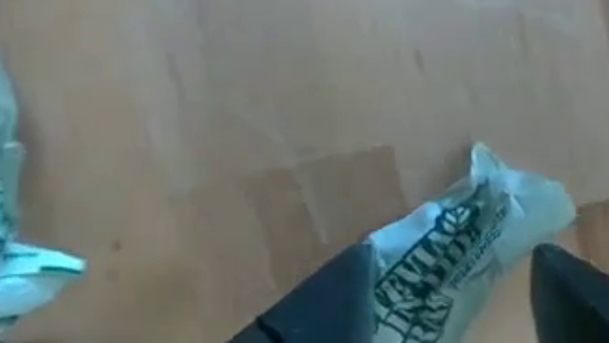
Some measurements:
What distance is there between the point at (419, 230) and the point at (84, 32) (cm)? 7.0 cm
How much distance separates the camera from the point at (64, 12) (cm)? 11.8 cm
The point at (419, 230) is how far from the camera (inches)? 4.3 in
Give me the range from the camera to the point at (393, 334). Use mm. 110 mm
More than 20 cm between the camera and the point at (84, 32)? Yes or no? No
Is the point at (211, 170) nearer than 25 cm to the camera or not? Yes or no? Yes
